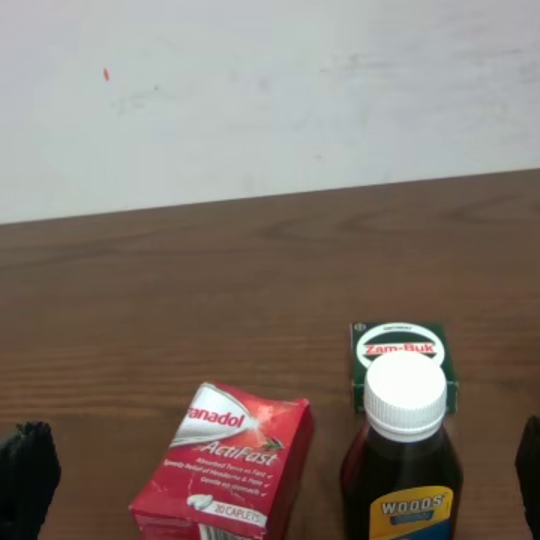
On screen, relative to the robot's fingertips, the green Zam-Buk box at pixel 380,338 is higher.
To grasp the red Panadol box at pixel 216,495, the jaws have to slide left.
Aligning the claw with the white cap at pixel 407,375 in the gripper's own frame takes 5.0 centimetres to the right and 4.4 centimetres down.
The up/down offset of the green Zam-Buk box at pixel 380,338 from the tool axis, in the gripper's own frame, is 11.3 centimetres down.
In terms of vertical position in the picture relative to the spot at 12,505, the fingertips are further up.
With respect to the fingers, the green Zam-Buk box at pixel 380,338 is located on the right.
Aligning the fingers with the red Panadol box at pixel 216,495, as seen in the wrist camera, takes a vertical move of 12.8 centimetres down.
